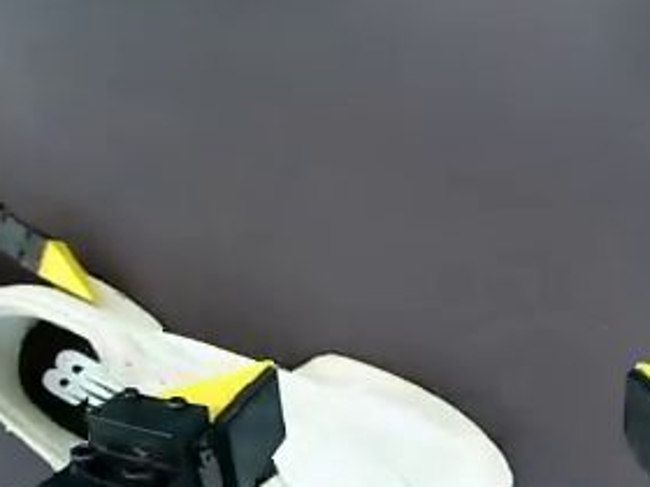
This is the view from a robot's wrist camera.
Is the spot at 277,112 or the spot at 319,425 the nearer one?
the spot at 319,425
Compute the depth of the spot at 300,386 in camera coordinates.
20.6cm
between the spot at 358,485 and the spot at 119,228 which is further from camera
the spot at 119,228
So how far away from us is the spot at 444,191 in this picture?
27.4cm
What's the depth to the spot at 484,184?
27.3cm
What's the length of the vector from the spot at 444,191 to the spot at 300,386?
14.0cm
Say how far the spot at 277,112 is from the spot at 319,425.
18.3cm
